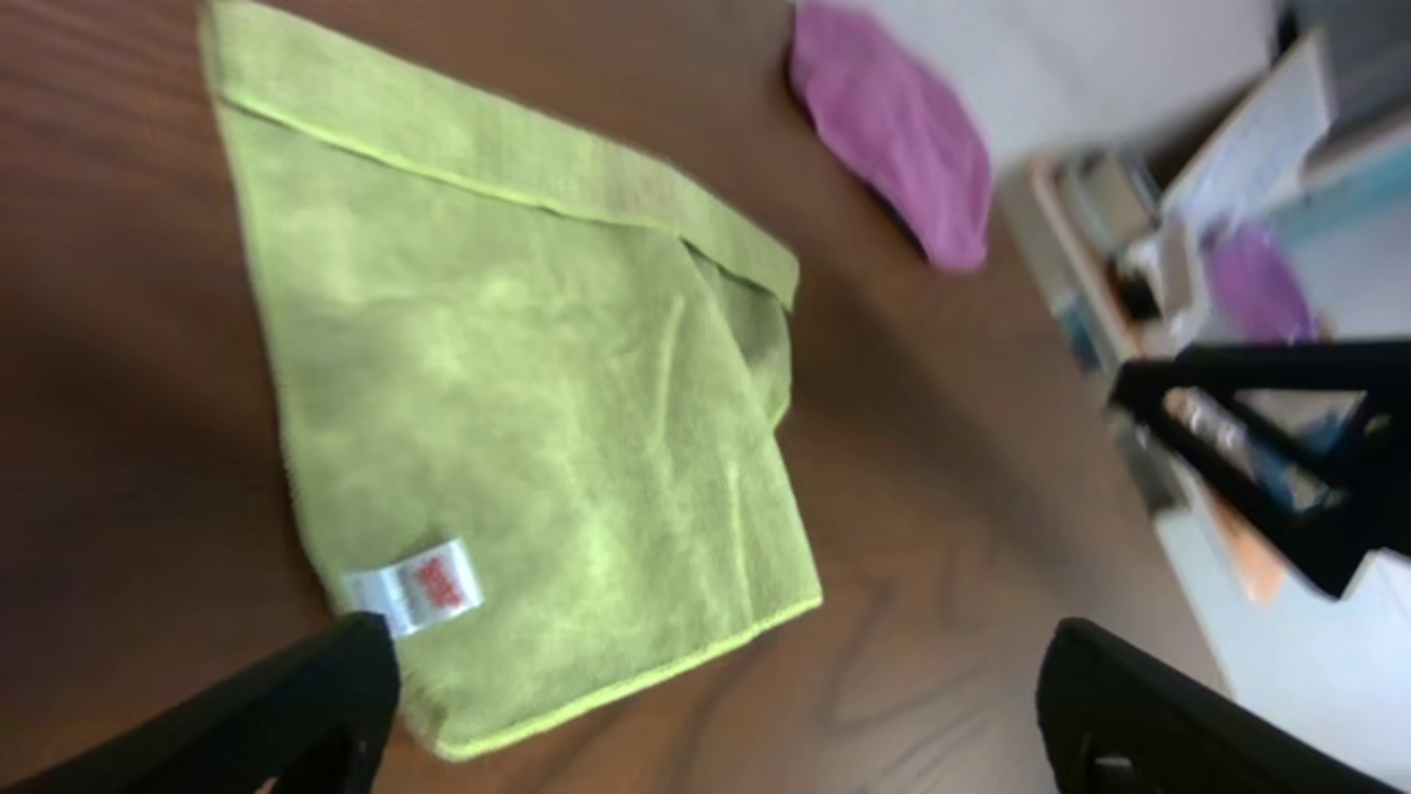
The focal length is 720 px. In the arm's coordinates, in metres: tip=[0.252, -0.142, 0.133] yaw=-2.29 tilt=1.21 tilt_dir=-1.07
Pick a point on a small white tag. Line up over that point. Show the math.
Small white tag: at (419, 592)
Going straight down, the gripper lands at: (322, 763)
Offset right in the image ≈ 0.010 m
Offset up in the image ≈ 0.046 m
Image right, in the arm's axes = (cos(yaw), sin(yaw)) = (cos(-2.29), sin(-2.29)) = (-0.659, -0.752)
Image up, in the arm's axes = (-sin(yaw), cos(yaw)) = (0.752, -0.659)
Move = offset right × image right + offset up × image up = 0.010 × (-0.659, -0.752) + 0.046 × (0.752, -0.659) = (0.028, -0.038) m
Target = tip + move = (0.252, -0.142) + (0.028, -0.038) = (0.280, -0.180) m
Length of the move = √(0.028² + (-0.038)²) = 0.047 m
Lined up to begin with (within 0.02 m)? 0.047 ≥ 0.02, so no
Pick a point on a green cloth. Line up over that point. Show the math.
Green cloth: at (521, 296)
Going straight down, the gripper lands at: (322, 763)
Offset right in the image ≈ 0.020 m
Offset up in the image ≈ 0.167 m
Image right, in the arm's axes = (cos(yaw), sin(yaw)) = (cos(-2.29), sin(-2.29)) = (-0.659, -0.752)
Image up, in the arm's axes = (-sin(yaw), cos(yaw)) = (0.752, -0.659)
Move = offset right × image right + offset up × image up = 0.020 × (-0.659, -0.752) + 0.167 × (0.752, -0.659) = (0.112, -0.125) m
Target = tip + move = (0.252, -0.142) + (0.112, -0.125) = (0.364, -0.267) m
Length of the move = √(0.112² + (-0.125)²) = 0.168 m
Lined up to begin with (within 0.02 m)? 0.168 ≥ 0.02, so no
